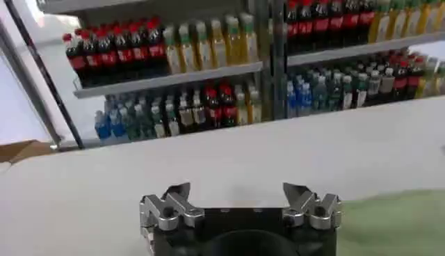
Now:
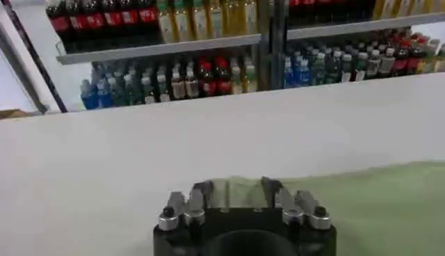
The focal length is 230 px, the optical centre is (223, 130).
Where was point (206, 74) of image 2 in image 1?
[212, 101]
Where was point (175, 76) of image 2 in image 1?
[183, 104]
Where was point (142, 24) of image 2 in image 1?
[152, 58]
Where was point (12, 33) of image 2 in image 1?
[35, 72]
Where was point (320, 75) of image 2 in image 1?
[322, 97]
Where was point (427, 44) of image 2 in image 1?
[425, 62]
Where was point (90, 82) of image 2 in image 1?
[103, 113]
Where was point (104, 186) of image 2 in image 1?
[122, 216]
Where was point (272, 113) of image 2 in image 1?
[272, 141]
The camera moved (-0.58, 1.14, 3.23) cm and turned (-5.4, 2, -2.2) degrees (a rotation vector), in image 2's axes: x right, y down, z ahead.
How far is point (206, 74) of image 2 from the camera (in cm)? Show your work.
Same point in image 1: (212, 101)
Lens distortion: small
With the camera's turn undone = (212, 101) rotated by (5.4, -2, 2.2) degrees = (205, 78)
Disparity in y = 78 - 74 = 4 px, too small to triangulate
Depth ≈ 108.1 cm
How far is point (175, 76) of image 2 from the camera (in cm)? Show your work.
Same point in image 1: (183, 104)
Lens distortion: small
With the camera's turn undone = (183, 104) rotated by (5.4, -2, 2.2) degrees = (175, 80)
Disparity in y = 80 - 76 = 4 px, too small to triangulate
Depth ≈ 108.4 cm
